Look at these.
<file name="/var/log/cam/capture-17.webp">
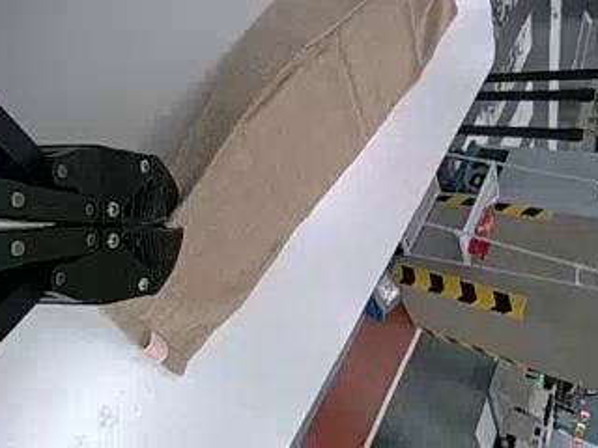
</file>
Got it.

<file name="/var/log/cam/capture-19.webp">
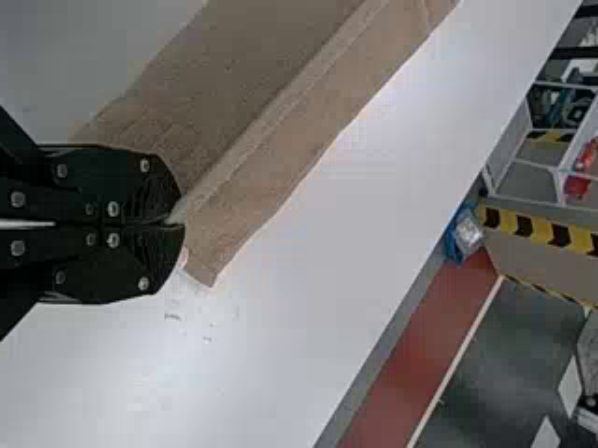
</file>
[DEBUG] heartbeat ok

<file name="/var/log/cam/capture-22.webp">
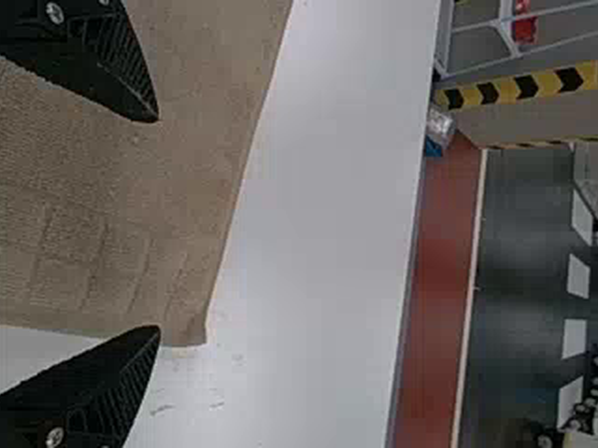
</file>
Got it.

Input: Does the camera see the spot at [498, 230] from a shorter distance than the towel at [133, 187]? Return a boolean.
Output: false
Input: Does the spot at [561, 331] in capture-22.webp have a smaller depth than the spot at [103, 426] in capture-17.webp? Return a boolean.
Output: false
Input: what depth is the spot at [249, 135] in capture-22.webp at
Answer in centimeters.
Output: 32.0
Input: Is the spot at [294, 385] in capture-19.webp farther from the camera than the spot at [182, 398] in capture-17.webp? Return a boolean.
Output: true
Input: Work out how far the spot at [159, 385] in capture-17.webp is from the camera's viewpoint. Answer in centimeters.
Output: 40.7
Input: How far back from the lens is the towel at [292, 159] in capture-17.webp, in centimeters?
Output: 47.3
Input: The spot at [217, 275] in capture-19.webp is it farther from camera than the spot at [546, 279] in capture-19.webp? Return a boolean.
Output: false
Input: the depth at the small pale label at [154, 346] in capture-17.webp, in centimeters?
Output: 38.1
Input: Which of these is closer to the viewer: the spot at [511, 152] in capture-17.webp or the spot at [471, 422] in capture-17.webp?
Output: spot at [511, 152] in capture-17.webp
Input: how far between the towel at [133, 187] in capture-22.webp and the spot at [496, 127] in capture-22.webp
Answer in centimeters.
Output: 263.0
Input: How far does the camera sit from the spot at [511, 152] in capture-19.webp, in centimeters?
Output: 237.7
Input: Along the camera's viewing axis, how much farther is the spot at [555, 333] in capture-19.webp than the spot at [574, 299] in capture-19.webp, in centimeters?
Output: 208.2
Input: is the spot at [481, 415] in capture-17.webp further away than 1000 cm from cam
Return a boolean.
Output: false
